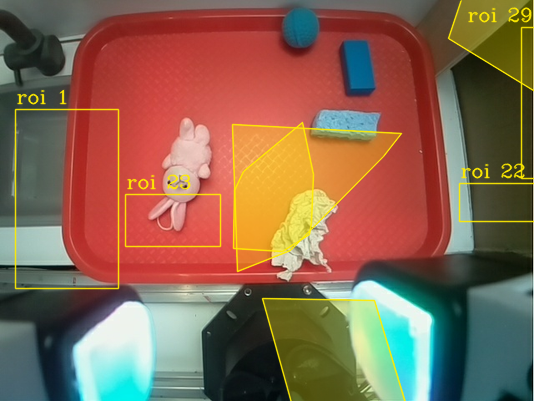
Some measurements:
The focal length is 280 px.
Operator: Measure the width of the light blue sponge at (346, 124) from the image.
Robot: 0.029 metres.
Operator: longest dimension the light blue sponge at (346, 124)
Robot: 0.067 metres.
